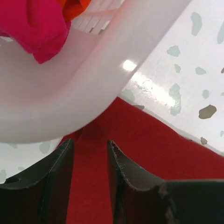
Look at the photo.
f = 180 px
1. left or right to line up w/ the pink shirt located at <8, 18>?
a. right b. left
b
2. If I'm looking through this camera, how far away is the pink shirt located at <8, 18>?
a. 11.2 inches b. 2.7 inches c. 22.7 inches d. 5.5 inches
b
